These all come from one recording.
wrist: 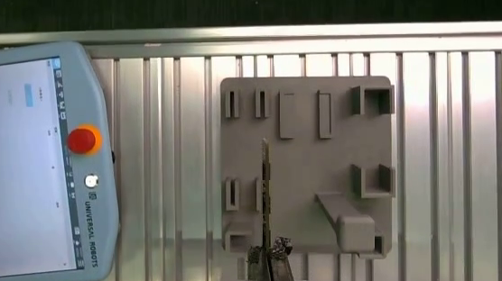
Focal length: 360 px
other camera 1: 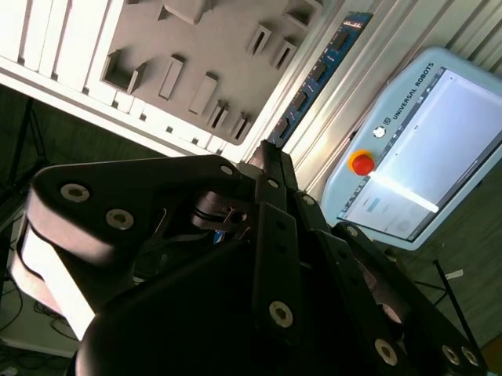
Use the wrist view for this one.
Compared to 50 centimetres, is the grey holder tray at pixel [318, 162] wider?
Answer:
No
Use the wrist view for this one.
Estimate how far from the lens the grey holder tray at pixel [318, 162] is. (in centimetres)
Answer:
43.7 centimetres
